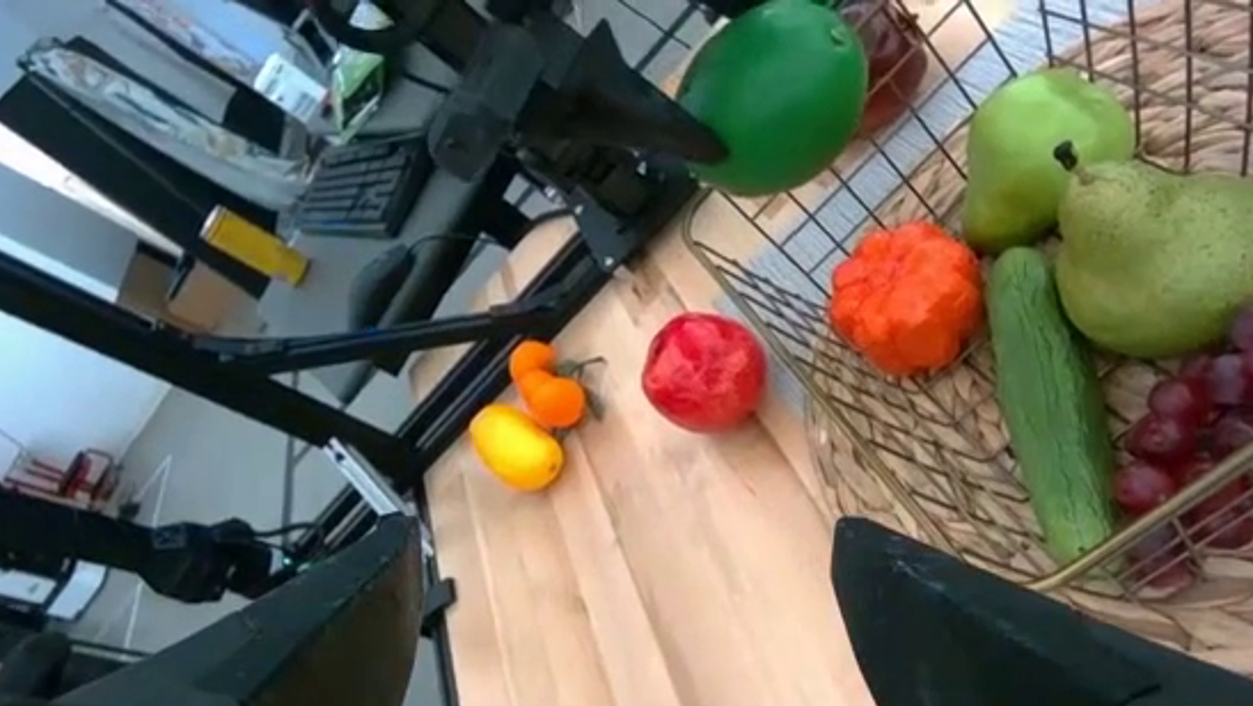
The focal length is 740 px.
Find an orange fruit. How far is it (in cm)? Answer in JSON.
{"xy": [908, 294], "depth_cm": 37.7}
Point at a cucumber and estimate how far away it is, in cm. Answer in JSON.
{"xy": [1050, 425], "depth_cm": 32.0}
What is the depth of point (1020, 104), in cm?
35.9
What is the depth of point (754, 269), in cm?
56.6
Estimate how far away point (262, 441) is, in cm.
379.2
